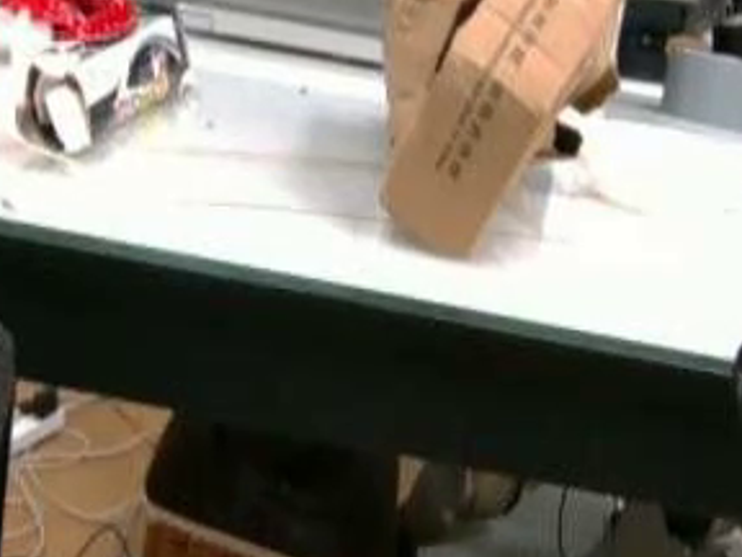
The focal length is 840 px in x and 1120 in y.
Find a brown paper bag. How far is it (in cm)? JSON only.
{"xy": [506, 6], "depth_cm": 28.3}
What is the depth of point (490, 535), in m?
1.562
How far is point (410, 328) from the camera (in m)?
0.263
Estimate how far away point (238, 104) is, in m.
0.479
